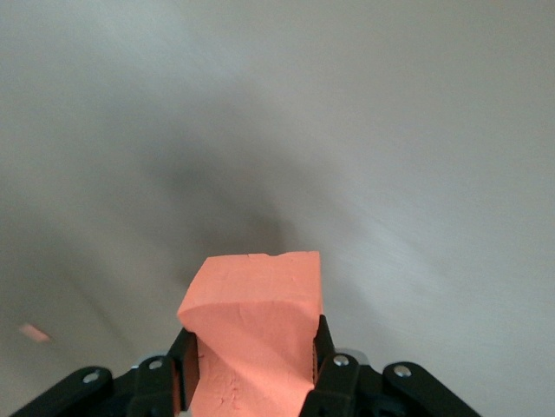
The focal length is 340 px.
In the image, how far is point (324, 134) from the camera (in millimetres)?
251

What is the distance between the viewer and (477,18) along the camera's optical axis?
0.237 m

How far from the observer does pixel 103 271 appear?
27.0 cm

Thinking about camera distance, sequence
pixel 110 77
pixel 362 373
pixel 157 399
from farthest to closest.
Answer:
1. pixel 110 77
2. pixel 362 373
3. pixel 157 399

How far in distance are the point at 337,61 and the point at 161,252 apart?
199 mm

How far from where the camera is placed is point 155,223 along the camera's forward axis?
26.6 centimetres

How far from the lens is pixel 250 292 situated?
0.138 metres

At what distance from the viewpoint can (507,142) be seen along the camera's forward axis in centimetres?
23.9

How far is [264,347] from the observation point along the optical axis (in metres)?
0.134

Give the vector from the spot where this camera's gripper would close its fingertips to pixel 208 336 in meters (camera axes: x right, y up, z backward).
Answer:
(-0.018, 0.008, 0.028)

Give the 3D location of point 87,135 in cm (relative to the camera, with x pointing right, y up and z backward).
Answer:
(-15.6, 6.0, -26.9)

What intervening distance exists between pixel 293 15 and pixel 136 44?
0.411ft

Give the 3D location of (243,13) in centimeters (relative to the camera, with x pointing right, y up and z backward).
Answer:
(-2.8, 14.8, -25.2)

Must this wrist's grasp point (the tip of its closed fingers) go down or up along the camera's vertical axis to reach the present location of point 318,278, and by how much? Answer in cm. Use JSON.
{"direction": "up", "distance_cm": 2.9}

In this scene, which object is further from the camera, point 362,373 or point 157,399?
point 362,373

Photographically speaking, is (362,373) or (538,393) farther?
(538,393)

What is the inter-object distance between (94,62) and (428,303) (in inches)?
12.66

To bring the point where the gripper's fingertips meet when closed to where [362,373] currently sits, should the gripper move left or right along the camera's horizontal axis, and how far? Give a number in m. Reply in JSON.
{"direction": "right", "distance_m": 0.039}

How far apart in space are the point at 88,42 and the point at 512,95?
32.6 centimetres

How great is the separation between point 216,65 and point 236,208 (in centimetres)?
11.2

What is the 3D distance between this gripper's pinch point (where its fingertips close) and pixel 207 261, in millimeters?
42

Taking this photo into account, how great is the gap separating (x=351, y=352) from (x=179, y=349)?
0.522ft

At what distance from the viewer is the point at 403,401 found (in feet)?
0.319

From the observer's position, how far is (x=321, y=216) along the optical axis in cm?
25.4

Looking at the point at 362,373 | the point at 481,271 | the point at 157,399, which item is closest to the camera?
the point at 157,399

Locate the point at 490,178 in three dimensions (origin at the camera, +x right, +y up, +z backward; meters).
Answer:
(0.152, 0.023, -0.241)

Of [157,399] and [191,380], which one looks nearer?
[157,399]
